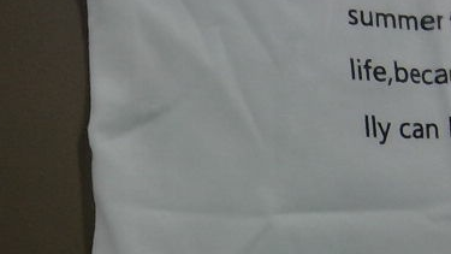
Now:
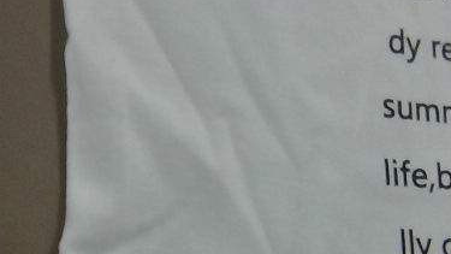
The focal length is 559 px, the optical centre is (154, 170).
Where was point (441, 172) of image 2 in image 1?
[398, 69]
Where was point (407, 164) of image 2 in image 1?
[369, 62]
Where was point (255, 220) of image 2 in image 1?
[244, 108]
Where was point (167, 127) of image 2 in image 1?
[170, 33]
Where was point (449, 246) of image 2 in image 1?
[405, 128]
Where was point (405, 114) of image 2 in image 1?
[367, 22]
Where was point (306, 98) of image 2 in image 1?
[282, 9]
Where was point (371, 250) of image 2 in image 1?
[339, 132]
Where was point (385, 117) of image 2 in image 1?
[350, 24]
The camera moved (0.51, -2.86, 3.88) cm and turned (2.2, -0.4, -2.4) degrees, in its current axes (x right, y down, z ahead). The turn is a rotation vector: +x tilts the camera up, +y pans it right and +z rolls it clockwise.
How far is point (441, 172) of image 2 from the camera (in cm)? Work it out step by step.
In image 1: (398, 69)
Lens distortion: small
Without the rotation = (398, 69) rotated by (-2.2, 0.4, 2.4) degrees = (405, 101)
Shift in y = 101 - 172 = -71 px
Pixels from centre = 101 - 170 = -69 px
Depth = (focal length * move down - pixels from centre * move ahead) / shift = (559 * (-2.86) - (-69) * 3.88) / (-71) = (-1598.74 - (-267.72)) / (-71) = -1331.02 / (-71) = 18.7 cm
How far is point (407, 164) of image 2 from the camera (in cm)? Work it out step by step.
In image 1: (369, 62)
Lens distortion: small
Without the rotation = (369, 62) rotated by (-2.2, 0.4, 2.4) degrees = (376, 93)
Shift in y = 93 - 164 = -71 px
Pixels from centre = 93 - 170 = -77 px
Depth = (focal length * move down - pixels from centre * move ahead) / shift = (559 * (-2.86) - (-77) * 3.88) / (-71) = (-1598.74 - (-298.76)) / (-71) = -1299.98 / (-71) = 18.3 cm
